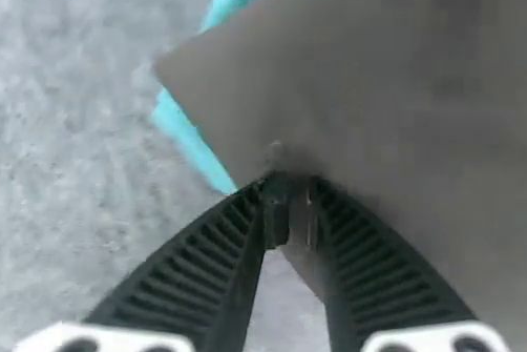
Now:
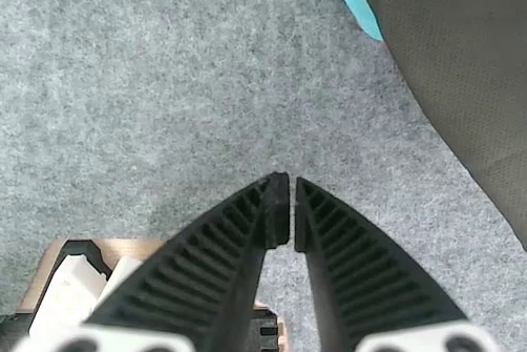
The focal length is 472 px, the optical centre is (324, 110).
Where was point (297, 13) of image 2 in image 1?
[147, 158]
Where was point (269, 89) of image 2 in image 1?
[132, 247]
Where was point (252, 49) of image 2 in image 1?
[101, 205]
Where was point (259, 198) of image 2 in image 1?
on the gripper
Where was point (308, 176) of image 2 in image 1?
hidden
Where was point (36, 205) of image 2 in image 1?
out of view
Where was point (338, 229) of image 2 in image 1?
on the gripper
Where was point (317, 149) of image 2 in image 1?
hidden
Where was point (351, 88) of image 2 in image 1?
hidden
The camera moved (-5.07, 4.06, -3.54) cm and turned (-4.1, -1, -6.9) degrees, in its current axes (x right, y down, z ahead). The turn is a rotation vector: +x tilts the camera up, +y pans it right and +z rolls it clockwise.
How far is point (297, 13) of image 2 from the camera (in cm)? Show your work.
In image 1: (147, 158)
Lens distortion: small
With the camera's turn undone = (147, 158) rotated by (4.1, 1, 6.9) degrees = (154, 103)
Shift in x = 154 - 297 = -143 px
Pixels from centre = 154 - 324 = -170 px
Depth = (focal length × move right - pixels from centre × move ahead) / shift = (472 × (-5.07) - (-170) × (-3.54)) / (-143) = (-2393.04 - 601.8) / (-143) = -2994.84 / (-143) = 20.9 cm
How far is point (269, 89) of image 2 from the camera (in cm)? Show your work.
In image 1: (132, 247)
Lens distortion: small
With the camera's turn undone = (132, 247) rotated by (4.1, 1, 6.9) degrees = (132, 187)
Shift in x = 132 - 269 = -137 px
Pixels from centre = 132 - 324 = -192 px
Depth = (focal length × move right - pixels from centre × move ahead) / shift = (472 × (-5.07) - (-192) × (-3.54)) / (-137) = (-2393.04 - 679.68) / (-137) = -3072.72 / (-137) = 22.4 cm
